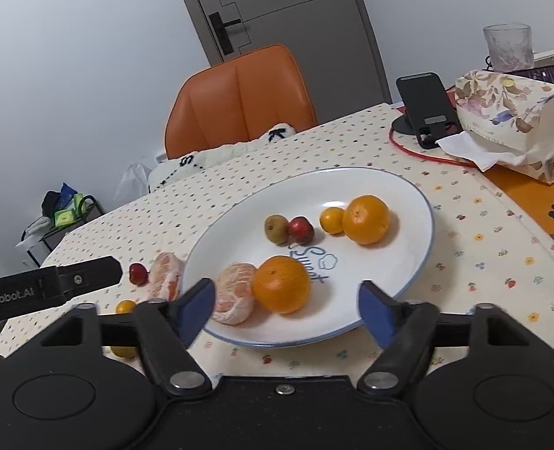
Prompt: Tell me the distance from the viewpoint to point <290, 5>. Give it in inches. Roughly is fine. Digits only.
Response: 56

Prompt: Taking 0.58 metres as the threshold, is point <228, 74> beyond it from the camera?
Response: Yep.

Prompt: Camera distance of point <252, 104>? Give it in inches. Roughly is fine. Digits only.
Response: 33

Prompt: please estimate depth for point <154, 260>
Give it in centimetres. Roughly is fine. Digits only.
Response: 39

